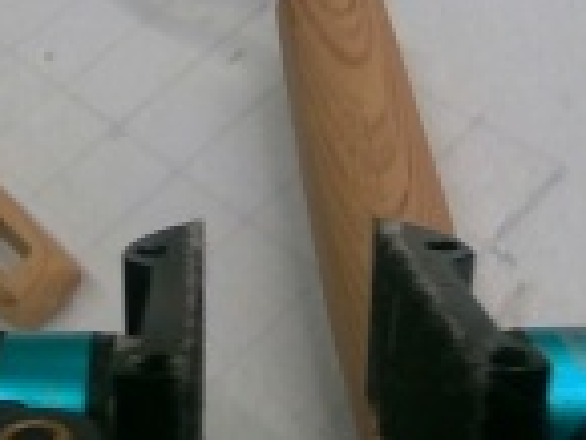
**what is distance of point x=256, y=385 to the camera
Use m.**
0.151 meters.

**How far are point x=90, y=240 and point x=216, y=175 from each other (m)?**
0.028 meters.

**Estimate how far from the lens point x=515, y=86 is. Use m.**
0.187 meters.

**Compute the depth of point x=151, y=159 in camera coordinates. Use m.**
0.182 meters.

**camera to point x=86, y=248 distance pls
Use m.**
0.170 meters.

